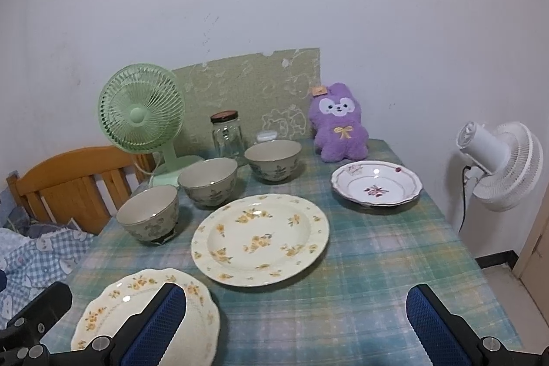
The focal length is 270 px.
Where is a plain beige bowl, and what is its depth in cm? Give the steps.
Location: (279, 160)
Edge pixels: (250, 166), (298, 155)
Apparent span = √((298 − 250)² + (166 − 155)²) = 49 px
Real span ≈ 9.9 cm
Depth = focal length × real span / apparent span = 270 × 9.9 / 49 = 54.6 cm
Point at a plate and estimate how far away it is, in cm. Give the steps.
Location: (259, 240)
Edge pixels: (192, 254), (328, 226)
Apparent span = √((328 − 192)² + (254 − 226)²) = 139 px
Real span ≈ 20.2 cm
Depth = focal length × real span / apparent span = 270 × 20.2 / 139 = 39.2 cm
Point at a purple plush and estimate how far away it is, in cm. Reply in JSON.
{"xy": [334, 112], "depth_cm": 62.6}
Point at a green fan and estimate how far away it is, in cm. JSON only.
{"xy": [141, 101], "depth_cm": 46.7}
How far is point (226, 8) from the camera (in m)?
0.552
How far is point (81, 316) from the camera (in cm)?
29.9
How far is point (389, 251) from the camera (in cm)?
37.4
